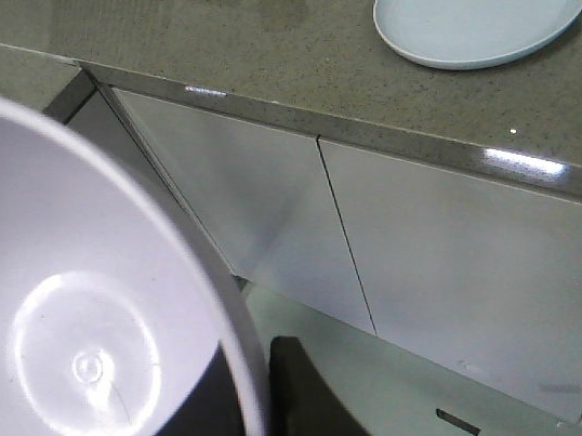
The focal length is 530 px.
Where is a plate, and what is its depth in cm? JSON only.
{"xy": [478, 30], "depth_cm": 60.5}
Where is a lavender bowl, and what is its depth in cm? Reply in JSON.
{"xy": [45, 325], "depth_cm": 16.3}
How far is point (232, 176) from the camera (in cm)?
91.7
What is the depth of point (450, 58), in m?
0.58
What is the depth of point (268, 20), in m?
0.75
